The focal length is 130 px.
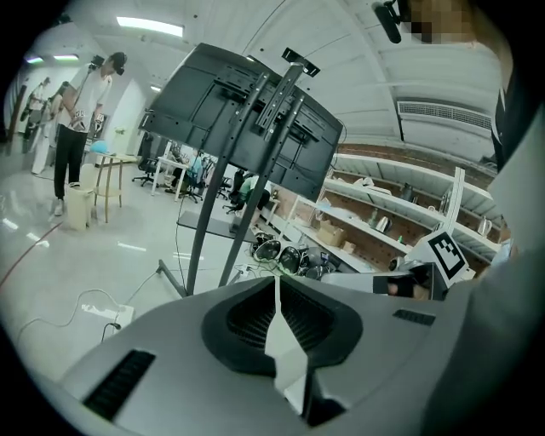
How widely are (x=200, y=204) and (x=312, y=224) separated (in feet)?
8.664

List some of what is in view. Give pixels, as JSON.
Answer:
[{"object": "power strip", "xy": [106, 313]}, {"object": "screen", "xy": [246, 129]}]

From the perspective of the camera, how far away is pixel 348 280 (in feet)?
0.372

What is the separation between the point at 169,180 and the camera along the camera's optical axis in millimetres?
2491

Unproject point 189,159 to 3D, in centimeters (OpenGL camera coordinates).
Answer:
(-169.6, 112.5, -223.1)

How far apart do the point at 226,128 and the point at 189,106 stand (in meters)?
0.244

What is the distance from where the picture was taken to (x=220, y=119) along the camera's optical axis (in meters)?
0.540

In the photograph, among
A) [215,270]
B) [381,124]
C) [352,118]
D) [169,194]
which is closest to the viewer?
[215,270]

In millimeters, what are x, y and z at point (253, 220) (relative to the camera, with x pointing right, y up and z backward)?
(-449, -132, -2877)

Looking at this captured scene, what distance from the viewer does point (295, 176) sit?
0.761 metres

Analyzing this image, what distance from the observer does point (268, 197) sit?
2.661 meters

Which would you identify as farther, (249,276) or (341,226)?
(341,226)

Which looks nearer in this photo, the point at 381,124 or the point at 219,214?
the point at 381,124

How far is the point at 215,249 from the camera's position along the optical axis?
5.116ft

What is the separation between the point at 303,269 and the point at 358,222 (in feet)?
3.035

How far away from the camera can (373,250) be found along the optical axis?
5.444 ft

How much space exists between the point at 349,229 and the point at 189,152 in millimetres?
3532

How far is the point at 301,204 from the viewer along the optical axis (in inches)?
118.97
